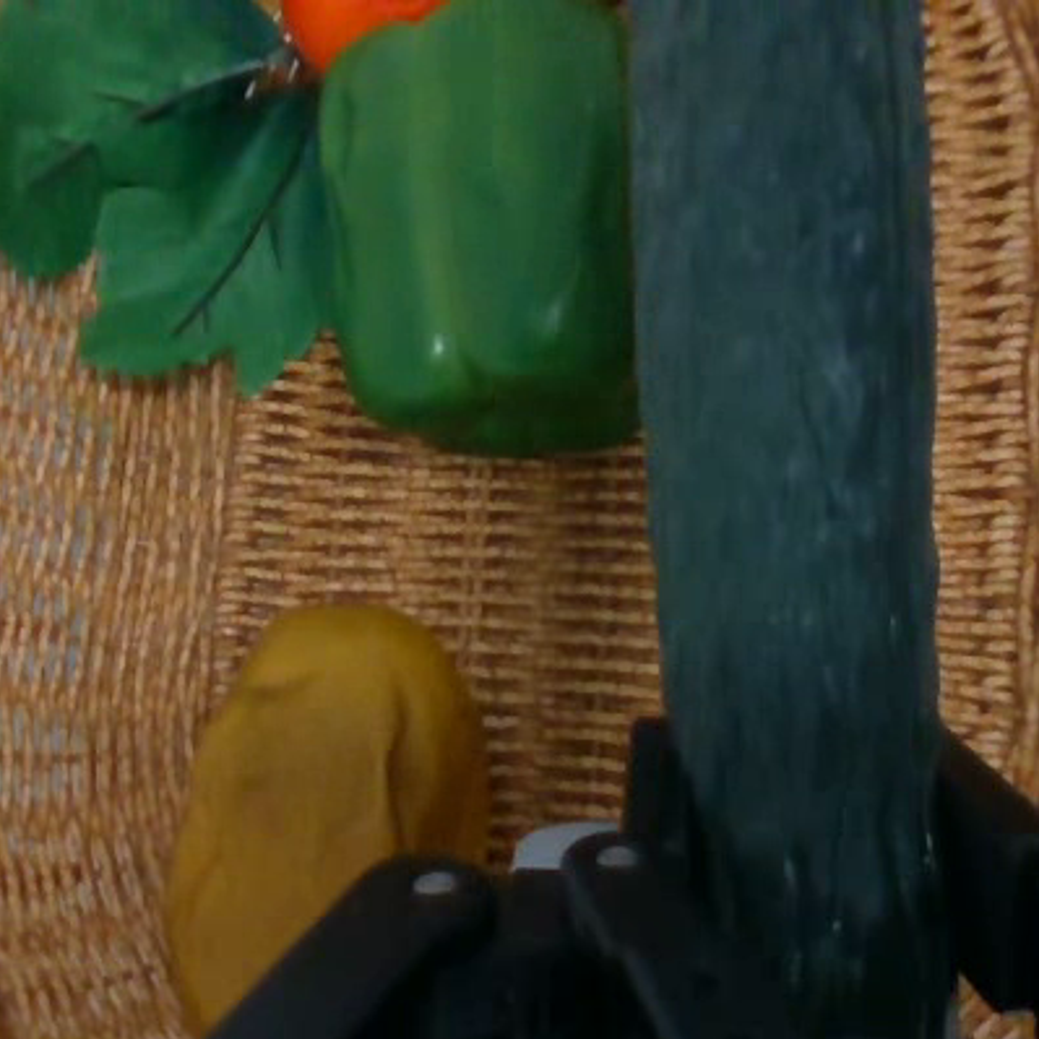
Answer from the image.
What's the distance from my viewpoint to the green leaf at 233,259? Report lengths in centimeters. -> 36.0 centimetres
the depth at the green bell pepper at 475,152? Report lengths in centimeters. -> 28.5 centimetres
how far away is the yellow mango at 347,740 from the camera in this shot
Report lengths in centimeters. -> 27.8 centimetres
